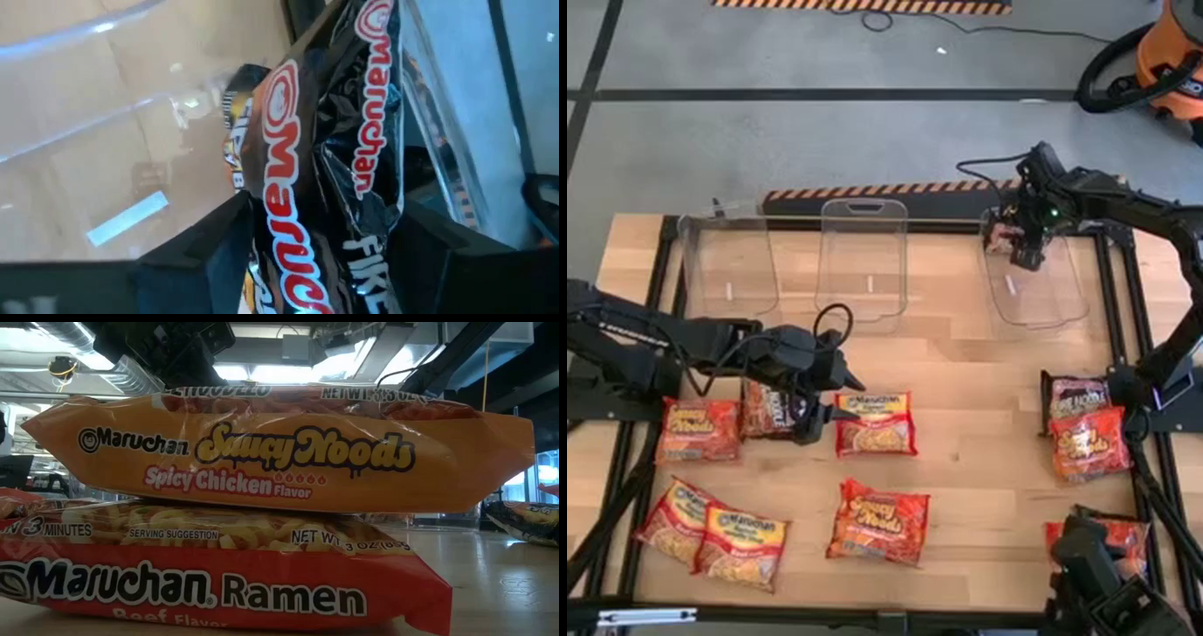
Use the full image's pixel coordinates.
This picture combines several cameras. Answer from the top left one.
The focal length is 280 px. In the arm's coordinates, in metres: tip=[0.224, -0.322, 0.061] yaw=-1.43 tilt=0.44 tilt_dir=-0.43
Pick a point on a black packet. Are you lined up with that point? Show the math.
Black packet: at (323, 166)
Spot straight below the gripper: (306, 205)
Error right in the picture ≈ -0.009 m, after correcting for the viewing angle (in raw pixels, the point is right of the landing spot)
Error up in the picture ≈ 0.015 m
Picture right, in the arm's axes = (cos(yaw), sin(yaw)) = (cos(-1.43), sin(-1.43)) = (0.140, -0.990)
Picture up, in the arm's axes = (-sin(yaw), cos(yaw)) = (0.990, 0.140)
Move = error right × picture right + error up × picture up = -0.009 × (0.140, -0.990) + 0.015 × (0.990, 0.140) = (0.014, 0.011) m
Goal = tip + move = (0.224, -0.322) + (0.014, 0.011) = (0.238, -0.311) m
Distance to move = √(0.014² + 0.011²) = 0.018 m
Lined up (within 0.02 m)? 0.018 < 0.02, so yes
